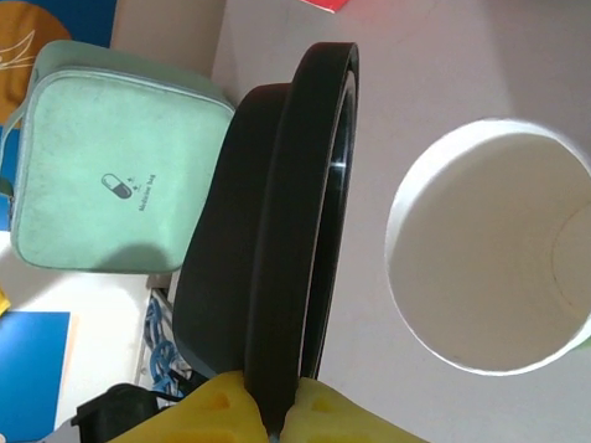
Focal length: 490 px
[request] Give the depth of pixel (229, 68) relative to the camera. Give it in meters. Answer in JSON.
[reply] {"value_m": 0.632}
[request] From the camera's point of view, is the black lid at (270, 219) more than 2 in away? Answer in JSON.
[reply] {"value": true}
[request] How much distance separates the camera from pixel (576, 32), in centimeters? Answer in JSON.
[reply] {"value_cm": 26.3}
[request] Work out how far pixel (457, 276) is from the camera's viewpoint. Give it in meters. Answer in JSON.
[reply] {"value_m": 0.212}
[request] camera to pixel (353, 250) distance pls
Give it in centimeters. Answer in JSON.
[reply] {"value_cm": 39.2}
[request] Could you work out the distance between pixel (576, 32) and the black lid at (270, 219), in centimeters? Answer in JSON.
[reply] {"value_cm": 25.5}
